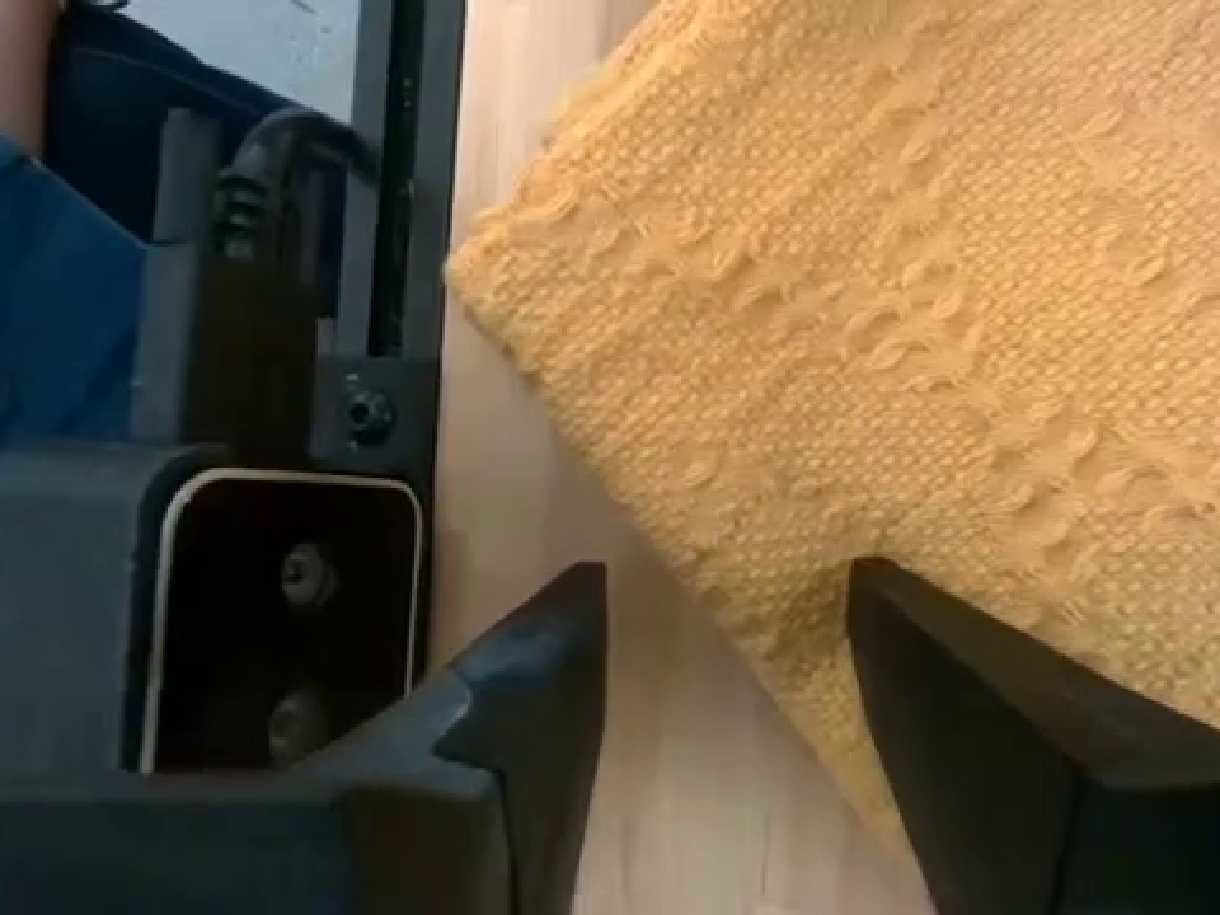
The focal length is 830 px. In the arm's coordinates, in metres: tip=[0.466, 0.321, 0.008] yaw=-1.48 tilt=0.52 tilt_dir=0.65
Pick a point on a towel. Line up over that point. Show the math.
Towel: at (964, 283)
Spot straight below the gripper: (730, 596)
Offset right in the image ≈ 0.030 m
Offset up in the image ≈ 0.040 m
Image right, in the arm's axes = (cos(yaw), sin(yaw)) = (cos(-1.48), sin(-1.48)) = (0.091, -0.996)
Image up, in the arm's axes = (-sin(yaw), cos(yaw)) = (0.996, 0.091)
Move = offset right * image right + offset up * image up = 0.030 * (0.091, -0.996) + 0.040 * (0.996, 0.091) = (0.043, -0.026) m
Goal = tip + move = (0.466, 0.321) + (0.043, -0.026) = (0.509, 0.295) m
Distance to move = sqrt(0.043^2 + (-0.026)^2) = 0.050 m
Lined up before the move (within 0.02 m)? 0.050 >= 0.02, so no
